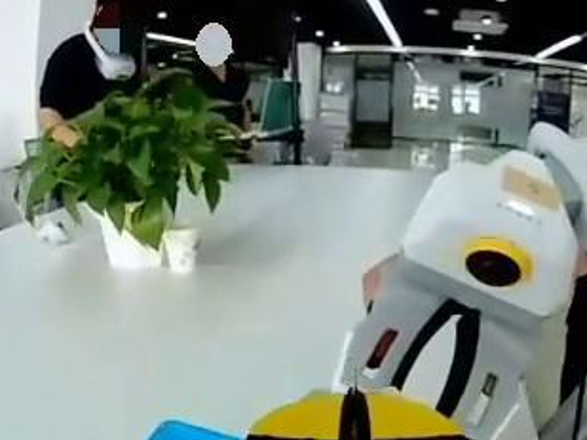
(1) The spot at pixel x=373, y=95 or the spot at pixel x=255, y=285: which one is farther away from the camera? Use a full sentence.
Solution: Between the spot at pixel x=373, y=95 and the spot at pixel x=255, y=285, the more distant from the lens is the spot at pixel x=373, y=95.
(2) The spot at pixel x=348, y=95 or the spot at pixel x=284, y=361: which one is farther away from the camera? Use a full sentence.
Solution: Between the spot at pixel x=348, y=95 and the spot at pixel x=284, y=361, the more distant from the lens is the spot at pixel x=348, y=95.
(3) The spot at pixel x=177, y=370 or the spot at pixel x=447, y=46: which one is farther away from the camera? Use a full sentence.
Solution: Between the spot at pixel x=177, y=370 and the spot at pixel x=447, y=46, the more distant from the lens is the spot at pixel x=447, y=46.
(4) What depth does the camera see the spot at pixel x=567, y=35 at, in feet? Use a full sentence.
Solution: Measured from the camera, the spot at pixel x=567, y=35 is 13.0 feet away.
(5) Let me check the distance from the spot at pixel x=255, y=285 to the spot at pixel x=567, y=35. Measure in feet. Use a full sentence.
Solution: Measured point to point, the spot at pixel x=255, y=285 and the spot at pixel x=567, y=35 are 18.1 feet apart.
